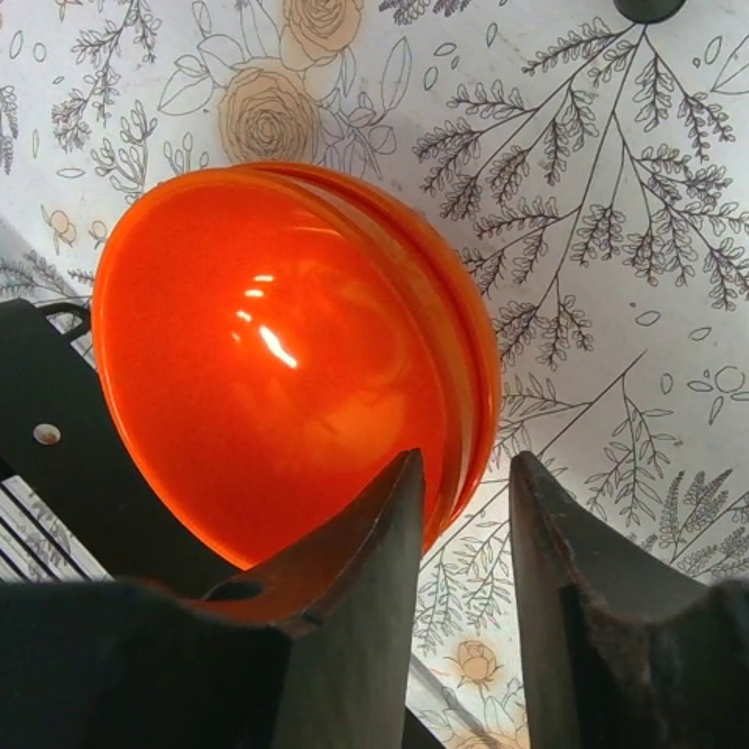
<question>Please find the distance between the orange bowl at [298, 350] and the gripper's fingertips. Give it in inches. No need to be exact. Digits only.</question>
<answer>3</answer>
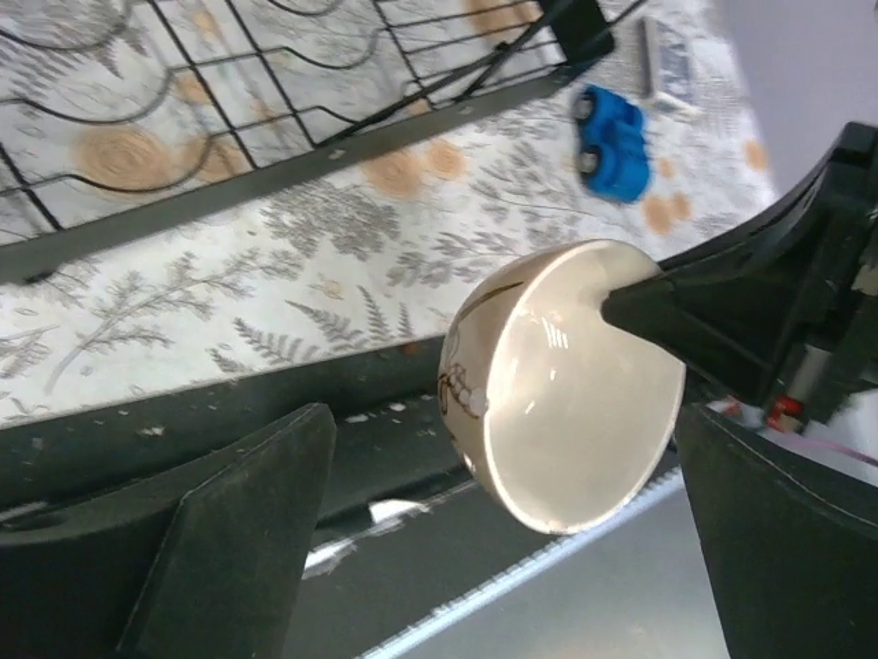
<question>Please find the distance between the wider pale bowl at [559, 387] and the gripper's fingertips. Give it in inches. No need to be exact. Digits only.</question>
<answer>5</answer>
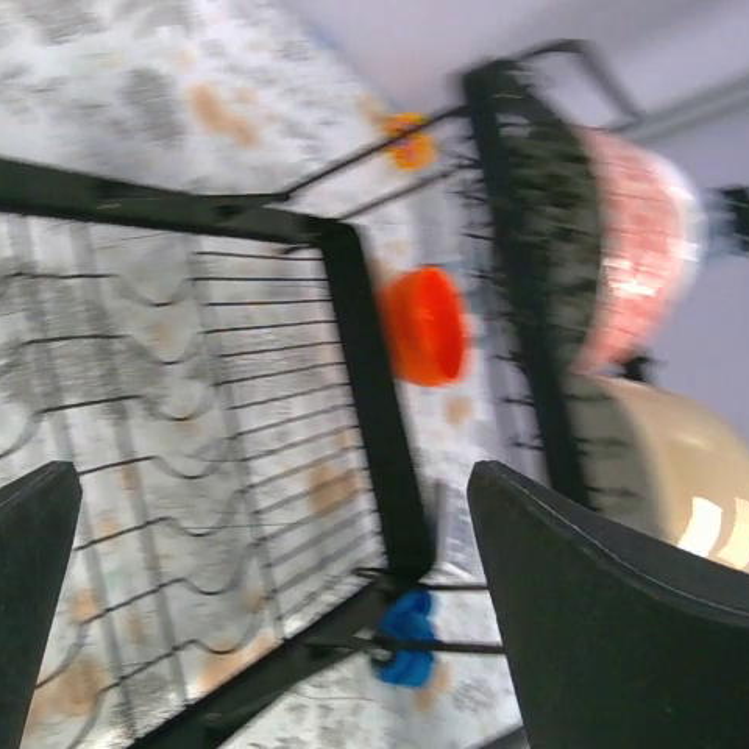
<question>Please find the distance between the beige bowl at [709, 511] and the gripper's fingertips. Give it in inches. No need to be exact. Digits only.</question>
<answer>8</answer>
